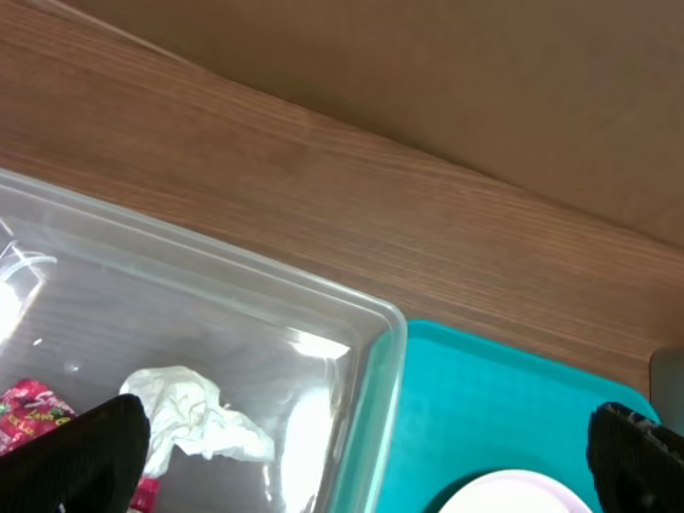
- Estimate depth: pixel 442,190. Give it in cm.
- ~50.0 cm
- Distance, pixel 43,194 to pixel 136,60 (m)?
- ~0.233 m
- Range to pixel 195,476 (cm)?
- ~34.5 cm
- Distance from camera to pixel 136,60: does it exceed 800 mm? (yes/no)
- no
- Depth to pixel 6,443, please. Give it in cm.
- ~30.7 cm
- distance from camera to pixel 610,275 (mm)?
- ~507 mm
